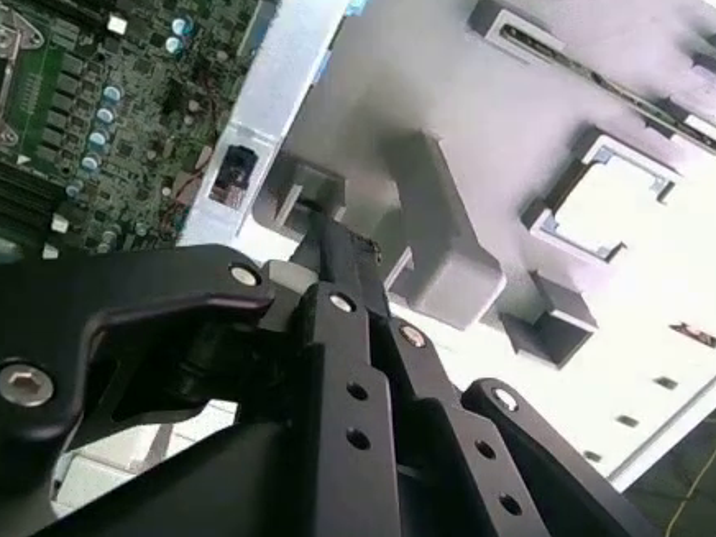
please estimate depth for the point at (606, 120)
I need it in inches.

I'd estimate 14.2 in.

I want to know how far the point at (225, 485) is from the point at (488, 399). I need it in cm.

It comes to 5.8 cm.

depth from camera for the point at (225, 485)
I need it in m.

Depth: 0.074 m.

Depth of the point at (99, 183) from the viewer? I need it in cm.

Somewhere near 34.9 cm.

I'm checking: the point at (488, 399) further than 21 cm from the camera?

no

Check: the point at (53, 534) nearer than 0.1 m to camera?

yes

